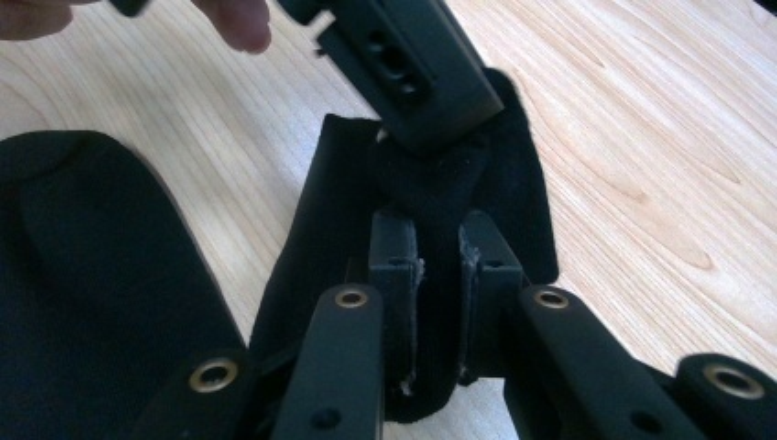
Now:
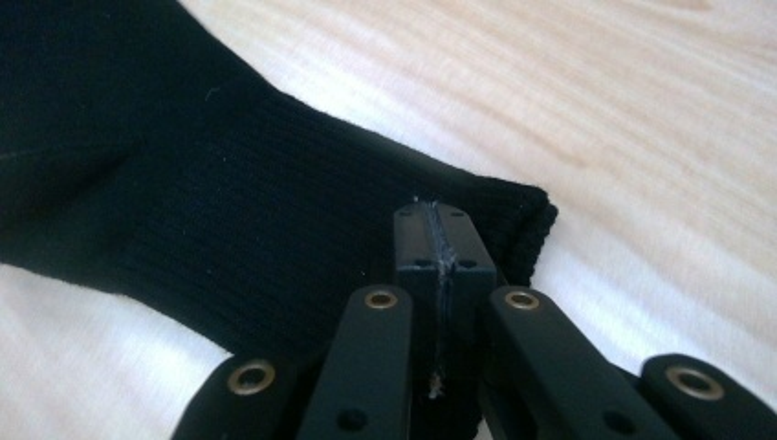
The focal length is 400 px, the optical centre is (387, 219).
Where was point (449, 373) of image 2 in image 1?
moved
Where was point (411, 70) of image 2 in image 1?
hidden
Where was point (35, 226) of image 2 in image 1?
out of view
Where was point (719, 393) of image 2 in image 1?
on the gripper
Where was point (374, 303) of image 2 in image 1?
on the gripper
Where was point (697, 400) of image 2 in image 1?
on the gripper
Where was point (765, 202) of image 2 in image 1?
out of view
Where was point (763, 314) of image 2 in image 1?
out of view
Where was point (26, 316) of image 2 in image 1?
out of view
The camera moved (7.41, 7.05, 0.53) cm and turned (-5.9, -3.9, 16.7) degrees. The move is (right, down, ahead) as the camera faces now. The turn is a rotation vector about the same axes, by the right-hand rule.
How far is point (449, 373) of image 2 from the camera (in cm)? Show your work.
In image 1: it moved, so can't triangulate
Estimated depth ~ 8.0 cm
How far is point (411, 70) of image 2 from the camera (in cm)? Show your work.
In image 1: hidden, so can't triangulate
Estimated depth ~ 14.6 cm
